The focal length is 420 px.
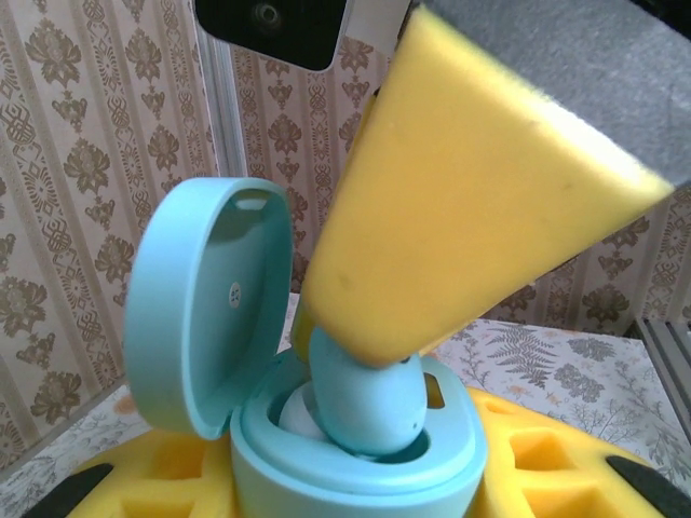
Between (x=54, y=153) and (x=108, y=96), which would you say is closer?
(x=54, y=153)

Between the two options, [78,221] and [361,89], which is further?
[361,89]

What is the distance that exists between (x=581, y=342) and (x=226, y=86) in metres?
0.729

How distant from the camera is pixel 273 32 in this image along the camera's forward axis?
0.407 feet

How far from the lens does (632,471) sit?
0.191ft

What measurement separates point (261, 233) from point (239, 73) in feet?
2.508

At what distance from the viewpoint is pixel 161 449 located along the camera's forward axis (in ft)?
0.220

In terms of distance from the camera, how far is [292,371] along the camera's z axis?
0.075m

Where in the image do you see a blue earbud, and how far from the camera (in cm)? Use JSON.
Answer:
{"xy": [367, 399], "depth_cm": 5.5}

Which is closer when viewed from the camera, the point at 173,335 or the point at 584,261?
the point at 173,335

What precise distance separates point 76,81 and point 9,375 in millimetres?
369

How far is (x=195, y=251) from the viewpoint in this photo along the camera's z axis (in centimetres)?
4.9

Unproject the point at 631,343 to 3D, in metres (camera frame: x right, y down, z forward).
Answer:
(0.420, 0.125, 0.620)

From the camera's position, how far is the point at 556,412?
0.506 meters

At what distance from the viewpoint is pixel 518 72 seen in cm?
4.3

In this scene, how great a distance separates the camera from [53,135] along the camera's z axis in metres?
0.512

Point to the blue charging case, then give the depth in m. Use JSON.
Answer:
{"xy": [356, 462], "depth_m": 0.051}

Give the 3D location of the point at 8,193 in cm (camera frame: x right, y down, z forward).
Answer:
(-38.7, -7.5, 47.2)
